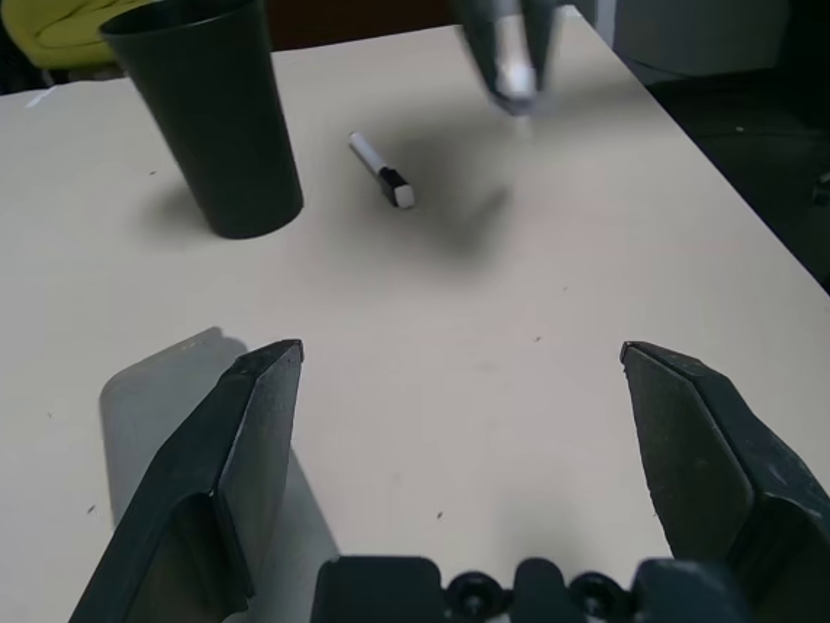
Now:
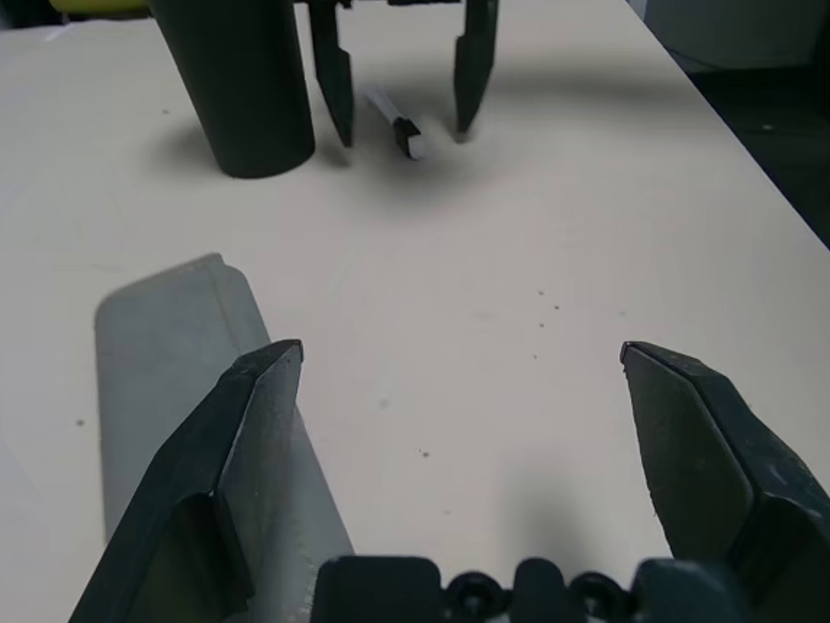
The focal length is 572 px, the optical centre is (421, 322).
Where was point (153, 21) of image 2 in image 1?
[132, 82]
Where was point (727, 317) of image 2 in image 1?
[721, 351]
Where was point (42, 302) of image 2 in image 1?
[44, 381]
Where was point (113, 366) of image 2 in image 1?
[122, 450]
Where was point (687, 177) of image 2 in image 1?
[669, 209]
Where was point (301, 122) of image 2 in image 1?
[287, 179]
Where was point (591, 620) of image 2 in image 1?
on the gripper
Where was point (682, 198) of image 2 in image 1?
[667, 230]
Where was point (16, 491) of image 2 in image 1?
[31, 584]
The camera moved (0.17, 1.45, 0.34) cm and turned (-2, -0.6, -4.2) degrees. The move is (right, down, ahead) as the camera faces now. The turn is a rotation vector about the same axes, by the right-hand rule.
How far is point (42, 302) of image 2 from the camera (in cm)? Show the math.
In image 1: (44, 381)
Lens distortion: small
With the camera's turn undone = (44, 381) rotated by (2, 0.6, 4.2) degrees = (51, 333)
Shift in y = 333 − 302 = 31 px
Pixels from centre = 333 − 322 = 11 px
Depth = (focal length × move down − pixels from centre × move ahead) / shift = (572 × 1.45 − 11 × 0.34) / 31 = (829.4 − 3.74) / 31 = 825.66 / 31 = 26.6 cm
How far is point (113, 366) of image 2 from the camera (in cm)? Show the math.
In image 1: (122, 450)
Lens distortion: small
With the camera's turn undone = (122, 450) rotated by (2, 0.6, 4.2) degrees = (124, 407)
Shift in y = 407 − 366 = 41 px
Pixels from centre = 407 − 322 = 85 px
Depth = (focal length × move down − pixels from centre × move ahead) / shift = (572 × 1.45 − 85 × 0.34) / 41 = (829.4 − 28.9) / 41 = 800.5 / 41 = 19.5 cm
